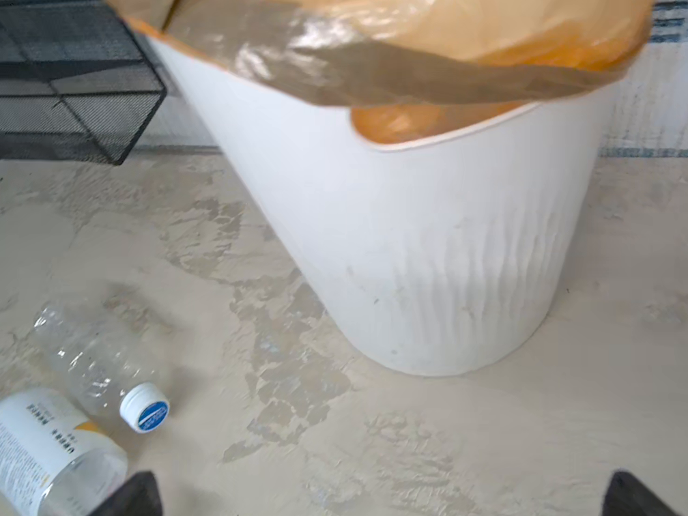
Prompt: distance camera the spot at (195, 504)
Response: Around 0.371m.

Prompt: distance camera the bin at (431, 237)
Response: Around 0.226m.

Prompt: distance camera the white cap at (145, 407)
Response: Around 0.386m.

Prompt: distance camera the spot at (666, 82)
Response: Around 0.404m.

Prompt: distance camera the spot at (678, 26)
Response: Around 0.368m.

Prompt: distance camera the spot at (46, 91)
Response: Around 0.643m.

